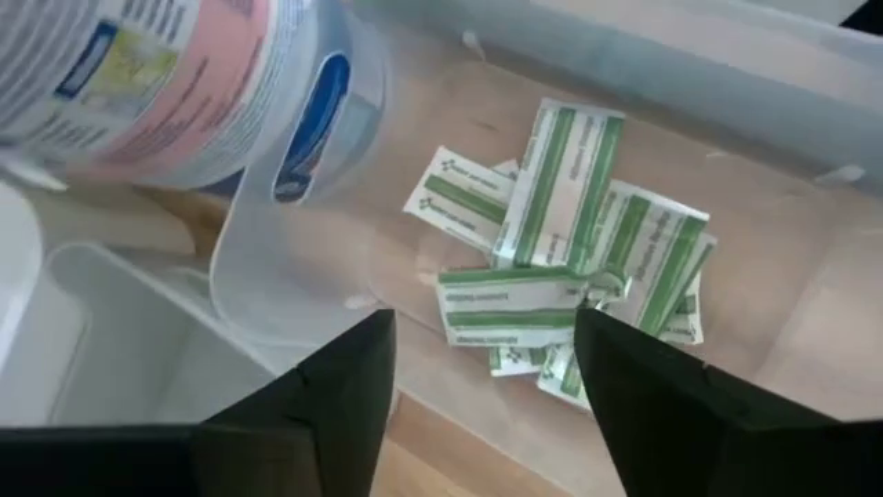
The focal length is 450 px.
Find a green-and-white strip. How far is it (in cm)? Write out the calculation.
Pixel: (458, 200)
Endpoints: (422, 177), (503, 218)
Apparent span = √((503 - 422)² + (218 - 177)²) = 91 px
True span ≈ 4.1 cm
Depth = focal length × true span / apparent span = 450 × 4.1 / 91 = 20.3 cm
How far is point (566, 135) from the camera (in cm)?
18.5
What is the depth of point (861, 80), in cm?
13.7
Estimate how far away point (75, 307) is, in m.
0.19
